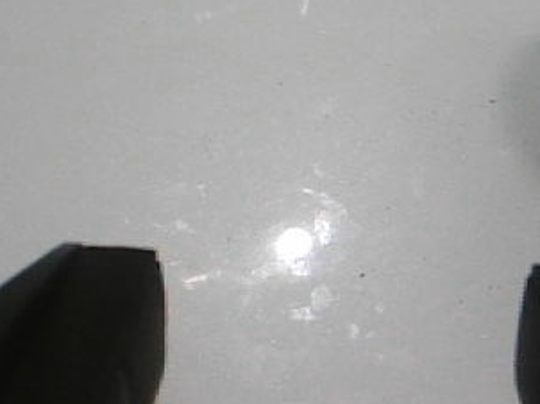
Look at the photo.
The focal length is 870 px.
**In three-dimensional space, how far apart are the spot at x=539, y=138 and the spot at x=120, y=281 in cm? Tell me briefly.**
roughly 34.9 cm

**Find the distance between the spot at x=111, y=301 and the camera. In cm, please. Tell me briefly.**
Roughly 10.5 cm.

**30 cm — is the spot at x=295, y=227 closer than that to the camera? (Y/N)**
N

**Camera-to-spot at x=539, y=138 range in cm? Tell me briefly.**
Roughly 42.1 cm.

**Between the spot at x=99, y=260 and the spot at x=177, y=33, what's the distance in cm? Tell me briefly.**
That's roughly 37.7 cm.

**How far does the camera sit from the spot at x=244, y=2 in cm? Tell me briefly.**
The spot at x=244, y=2 sits about 48.8 cm away.

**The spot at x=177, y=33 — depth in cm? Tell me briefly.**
About 47.6 cm.

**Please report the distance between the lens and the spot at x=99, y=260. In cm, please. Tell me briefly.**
I'd say 11.3 cm.

